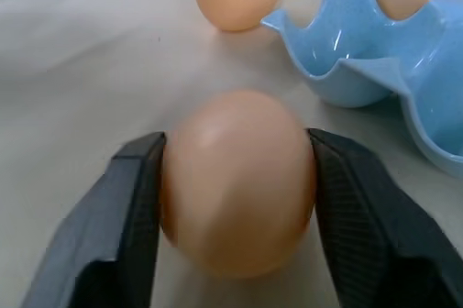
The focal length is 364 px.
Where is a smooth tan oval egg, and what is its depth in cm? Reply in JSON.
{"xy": [235, 179], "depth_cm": 8.0}
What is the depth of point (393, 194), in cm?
6.8
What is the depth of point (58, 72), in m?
0.182
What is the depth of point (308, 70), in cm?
14.1
